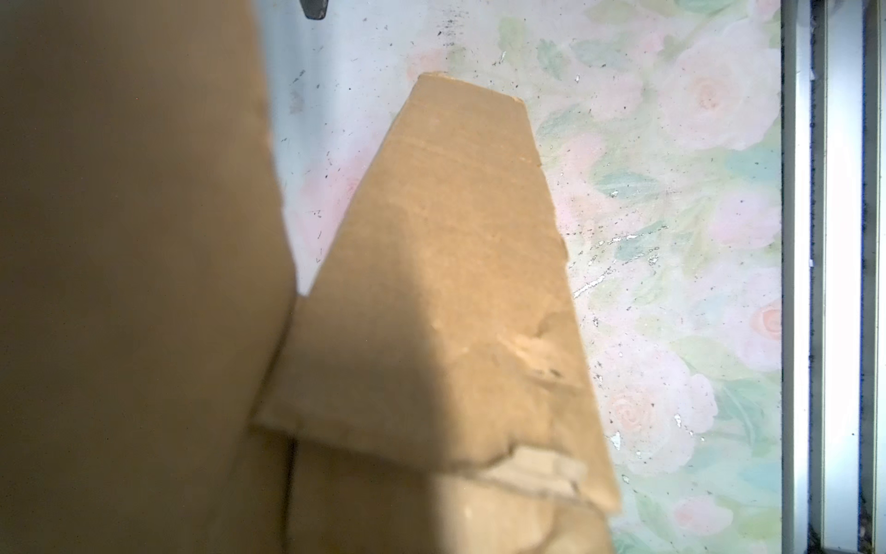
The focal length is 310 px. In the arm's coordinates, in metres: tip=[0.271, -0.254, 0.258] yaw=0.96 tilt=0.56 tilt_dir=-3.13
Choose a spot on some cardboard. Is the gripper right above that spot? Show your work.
Cardboard: pixel (364, 506)
Spot straight below the gripper: (509, 348)
Offset right in the picture: about 0.007 m (as if seen from straight overhead; perspective puts the point's pixel left of the landing spot)
Offset up in the picture: about 0.023 m (as if seen from straight overhead; perspective puts the point's pixel below the landing spot)
Picture right, in the arm's axes = (cos(yaw), sin(yaw)) = (cos(0.96), sin(0.96)) = (0.574, 0.819)
Picture up, in the arm's axes = (-sin(yaw), cos(yaw)) = (-0.819, 0.574)
Move = offset right * picture right + offset up * picture up = 0.007 * (0.574, 0.819) + 0.023 * (-0.819, 0.574) = (-0.015, 0.019) m
Goal = tip + move = (0.271, -0.254) + (-0.015, 0.019) = (0.256, -0.235) m
Length of the move = sqrt((-0.015)^2 + 0.019^2) = 0.024 m
Lined up (within 0.02 m)? 0.024 >= 0.02, so no
